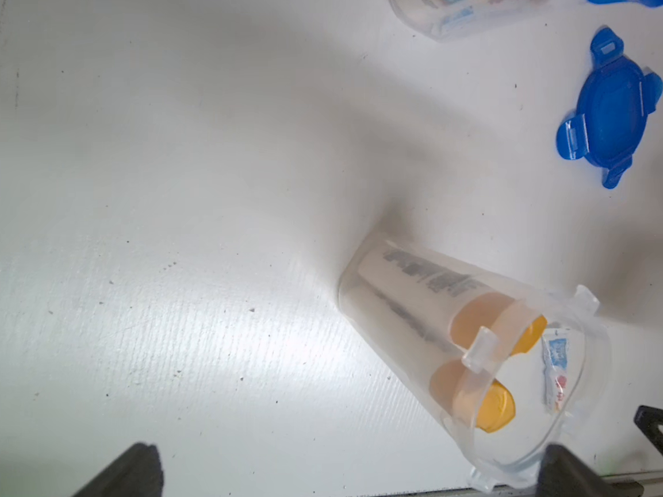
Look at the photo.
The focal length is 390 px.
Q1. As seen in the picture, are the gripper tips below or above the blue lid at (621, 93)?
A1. below

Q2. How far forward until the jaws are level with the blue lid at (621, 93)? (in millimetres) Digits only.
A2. 288

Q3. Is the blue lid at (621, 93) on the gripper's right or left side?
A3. right

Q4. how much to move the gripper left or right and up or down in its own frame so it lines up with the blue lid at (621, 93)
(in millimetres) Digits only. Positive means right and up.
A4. [234, 49]

